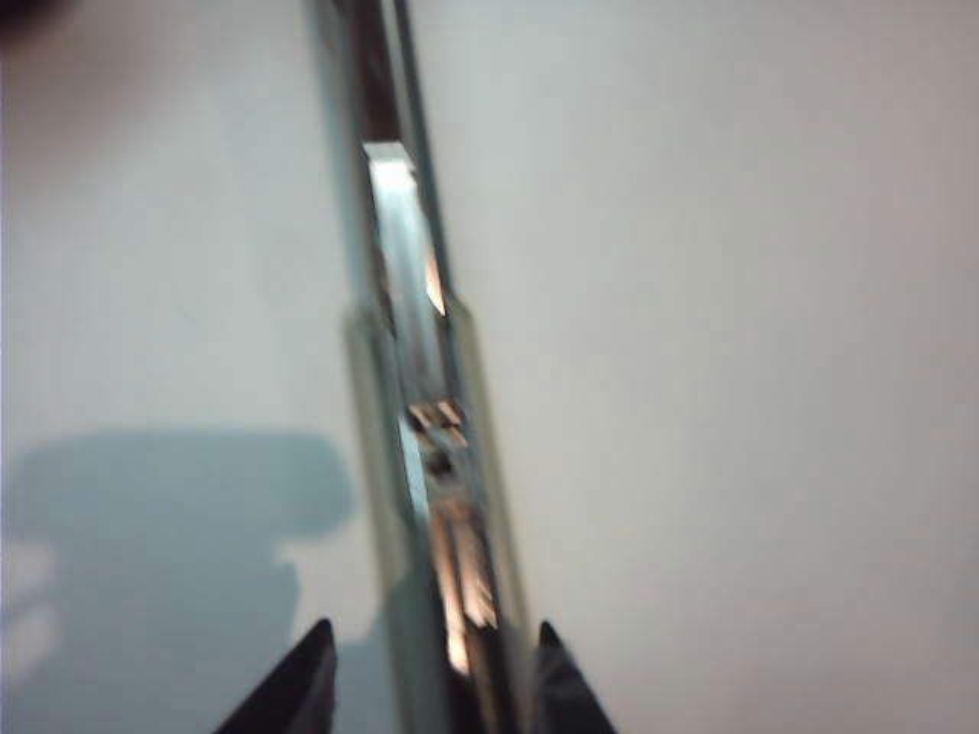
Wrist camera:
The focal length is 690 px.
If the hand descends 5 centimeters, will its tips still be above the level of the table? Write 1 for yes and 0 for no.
1
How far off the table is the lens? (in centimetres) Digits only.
19.6
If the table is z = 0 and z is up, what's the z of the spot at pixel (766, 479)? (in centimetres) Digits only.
0.0
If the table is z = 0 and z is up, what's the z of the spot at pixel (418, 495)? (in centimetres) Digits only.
2.8
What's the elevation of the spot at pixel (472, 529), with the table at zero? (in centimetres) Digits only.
2.8
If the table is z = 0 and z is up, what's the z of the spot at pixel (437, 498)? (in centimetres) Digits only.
2.8
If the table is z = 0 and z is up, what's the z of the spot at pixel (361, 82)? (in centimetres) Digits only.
3.2
